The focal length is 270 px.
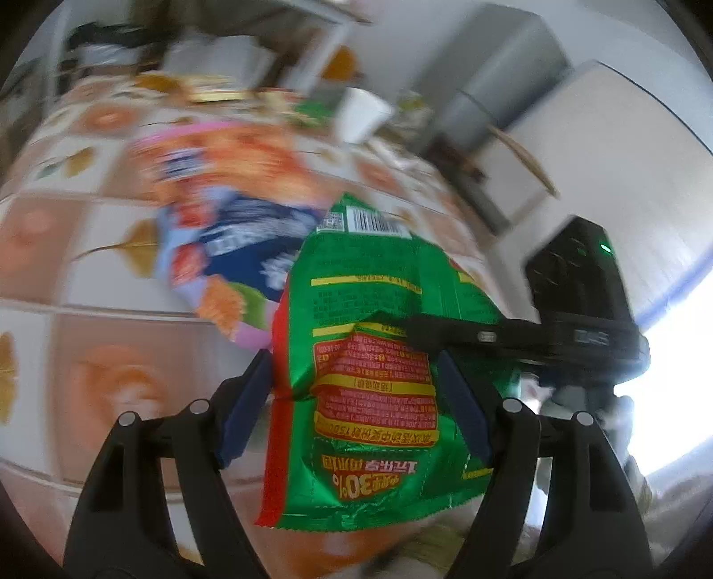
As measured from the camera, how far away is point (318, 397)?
10.5cm

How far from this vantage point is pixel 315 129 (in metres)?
0.387

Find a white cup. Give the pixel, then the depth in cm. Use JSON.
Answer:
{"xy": [361, 113], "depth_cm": 37.7}

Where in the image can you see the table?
[67, 267]

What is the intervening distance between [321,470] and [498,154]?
195.2 cm

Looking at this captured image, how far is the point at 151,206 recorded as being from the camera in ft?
0.515

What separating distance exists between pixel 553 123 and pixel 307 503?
201.5 centimetres

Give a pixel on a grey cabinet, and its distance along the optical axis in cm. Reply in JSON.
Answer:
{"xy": [490, 89], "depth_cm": 130.9}

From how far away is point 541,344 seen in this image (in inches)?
4.00

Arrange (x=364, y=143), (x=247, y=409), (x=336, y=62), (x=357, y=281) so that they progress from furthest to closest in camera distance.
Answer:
(x=336, y=62), (x=364, y=143), (x=357, y=281), (x=247, y=409)

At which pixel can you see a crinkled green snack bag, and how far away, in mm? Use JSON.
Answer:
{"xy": [366, 290], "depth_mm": 127}

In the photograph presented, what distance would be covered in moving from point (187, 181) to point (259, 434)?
0.665 ft

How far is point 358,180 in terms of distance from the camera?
1.161 feet

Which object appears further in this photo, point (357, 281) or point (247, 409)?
point (357, 281)

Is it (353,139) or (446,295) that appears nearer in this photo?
(446,295)

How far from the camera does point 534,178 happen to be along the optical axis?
129.9 centimetres

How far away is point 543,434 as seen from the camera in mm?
63

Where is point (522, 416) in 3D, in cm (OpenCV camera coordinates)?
(5.0, 4.1, 6.5)

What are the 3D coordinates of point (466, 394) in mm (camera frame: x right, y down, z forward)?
(37, 38, 83)

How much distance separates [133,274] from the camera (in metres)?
0.126

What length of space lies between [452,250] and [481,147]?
1.743 m
